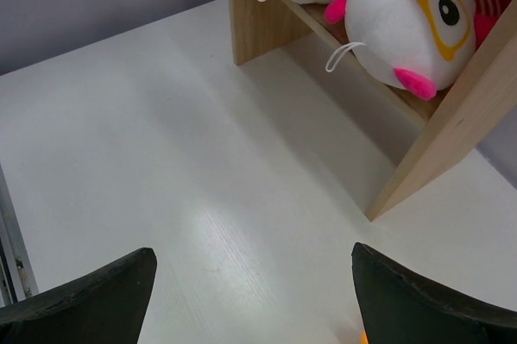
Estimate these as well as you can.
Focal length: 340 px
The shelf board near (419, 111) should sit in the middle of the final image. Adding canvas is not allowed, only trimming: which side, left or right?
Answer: Left
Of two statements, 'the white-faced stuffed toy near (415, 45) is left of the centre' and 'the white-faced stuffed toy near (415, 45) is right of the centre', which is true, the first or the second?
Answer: The second
